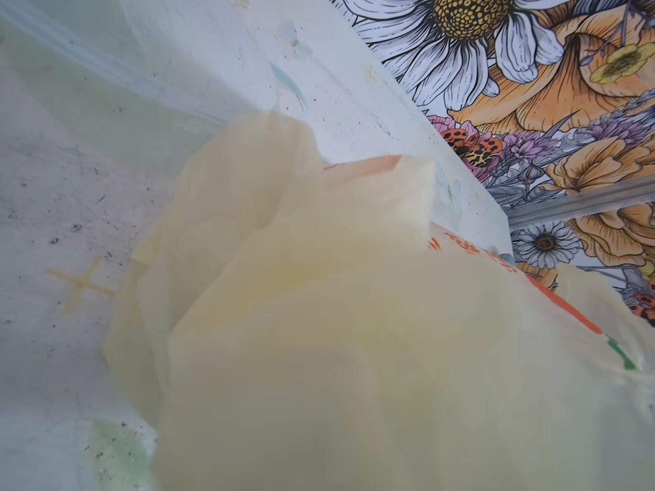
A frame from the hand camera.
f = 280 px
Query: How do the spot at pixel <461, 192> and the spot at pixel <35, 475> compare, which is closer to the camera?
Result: The spot at pixel <35, 475>.
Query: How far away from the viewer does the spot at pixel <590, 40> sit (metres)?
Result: 0.415 meters.
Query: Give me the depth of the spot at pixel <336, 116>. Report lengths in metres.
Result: 0.337 meters.
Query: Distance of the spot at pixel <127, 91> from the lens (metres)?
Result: 0.175 meters.
